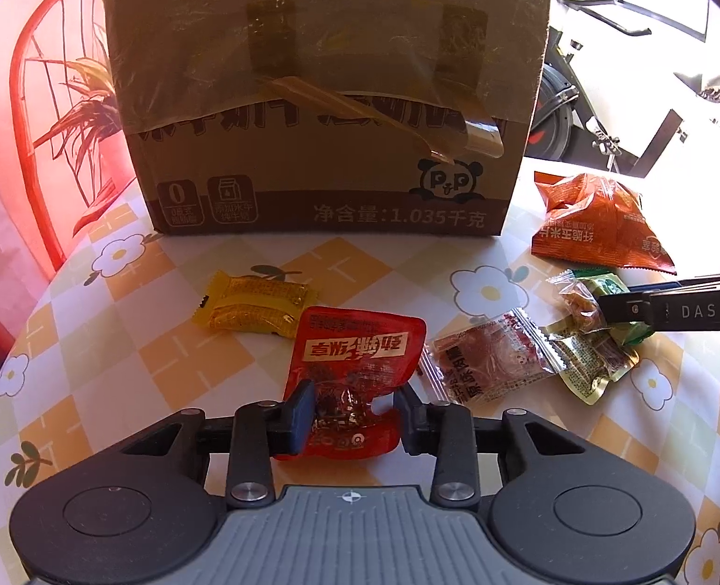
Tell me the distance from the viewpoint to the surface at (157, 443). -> 7.5 cm from the camera.
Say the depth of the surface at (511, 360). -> It's roughly 17.2 cm from the lens.
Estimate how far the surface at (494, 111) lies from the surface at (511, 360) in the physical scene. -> My estimate is 15.5 cm.
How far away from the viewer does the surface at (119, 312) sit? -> It's about 20.4 cm away.
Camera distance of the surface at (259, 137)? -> Approximately 20.7 cm.
